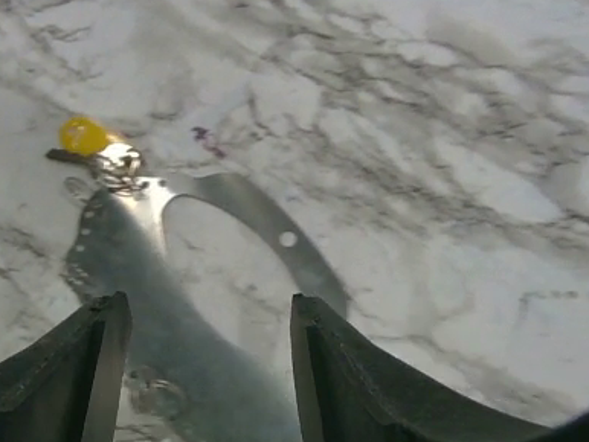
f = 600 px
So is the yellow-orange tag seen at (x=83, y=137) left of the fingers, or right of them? left
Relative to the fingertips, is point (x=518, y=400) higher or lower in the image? Lower
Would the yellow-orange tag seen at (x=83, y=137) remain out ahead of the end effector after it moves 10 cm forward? Yes
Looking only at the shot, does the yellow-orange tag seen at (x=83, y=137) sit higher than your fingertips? Yes
